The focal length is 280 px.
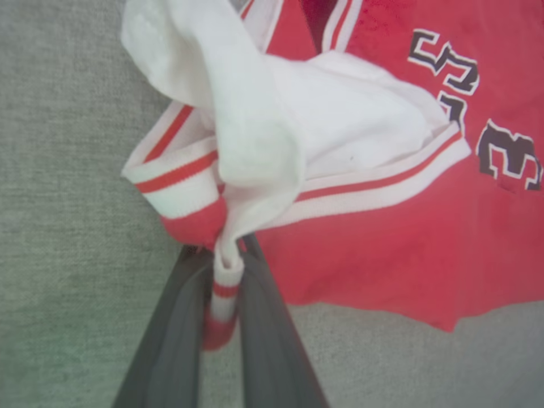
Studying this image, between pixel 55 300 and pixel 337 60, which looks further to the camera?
pixel 337 60

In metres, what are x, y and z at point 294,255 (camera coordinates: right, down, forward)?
(0.009, 0.020, 0.113)

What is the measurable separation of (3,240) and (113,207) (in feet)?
0.116

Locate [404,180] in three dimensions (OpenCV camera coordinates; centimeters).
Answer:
(5.2, -1.0, 11.7)

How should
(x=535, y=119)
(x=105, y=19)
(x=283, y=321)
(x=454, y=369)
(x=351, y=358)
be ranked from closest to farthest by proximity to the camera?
(x=283, y=321), (x=105, y=19), (x=351, y=358), (x=454, y=369), (x=535, y=119)

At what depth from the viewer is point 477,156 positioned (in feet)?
0.584

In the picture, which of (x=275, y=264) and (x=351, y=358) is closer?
(x=275, y=264)

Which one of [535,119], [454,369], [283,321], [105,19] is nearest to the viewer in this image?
[283,321]

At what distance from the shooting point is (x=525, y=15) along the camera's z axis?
0.707ft

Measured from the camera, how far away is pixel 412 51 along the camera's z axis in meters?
0.153

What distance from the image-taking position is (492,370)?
0.671 ft

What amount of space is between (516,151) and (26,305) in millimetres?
274

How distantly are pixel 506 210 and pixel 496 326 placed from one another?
0.079 m

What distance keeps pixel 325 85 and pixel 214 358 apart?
110 millimetres

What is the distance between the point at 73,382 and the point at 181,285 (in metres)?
0.064

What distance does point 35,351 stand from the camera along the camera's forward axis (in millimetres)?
82

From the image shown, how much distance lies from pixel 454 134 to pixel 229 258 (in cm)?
11.8

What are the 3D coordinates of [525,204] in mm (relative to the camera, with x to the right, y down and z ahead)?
(169, 0, 201)

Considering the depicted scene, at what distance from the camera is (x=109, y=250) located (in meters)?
0.093

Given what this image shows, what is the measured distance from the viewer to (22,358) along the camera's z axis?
0.264 feet

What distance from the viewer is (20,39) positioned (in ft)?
0.267

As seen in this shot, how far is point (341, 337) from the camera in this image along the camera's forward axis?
14.1 cm

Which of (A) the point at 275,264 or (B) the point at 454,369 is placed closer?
(A) the point at 275,264
